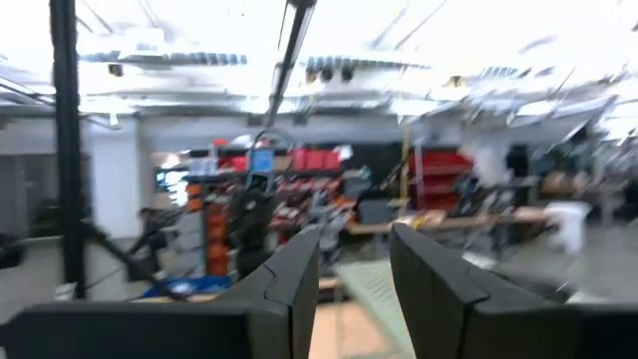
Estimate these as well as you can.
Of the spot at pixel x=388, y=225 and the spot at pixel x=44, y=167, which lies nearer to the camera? the spot at pixel x=388, y=225
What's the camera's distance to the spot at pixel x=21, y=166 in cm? 408 centimetres
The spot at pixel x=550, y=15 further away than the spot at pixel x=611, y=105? no
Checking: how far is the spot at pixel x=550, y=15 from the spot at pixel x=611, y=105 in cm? 234 centimetres
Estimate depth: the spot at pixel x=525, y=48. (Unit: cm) 399 centimetres
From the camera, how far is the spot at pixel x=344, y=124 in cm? 479 centimetres
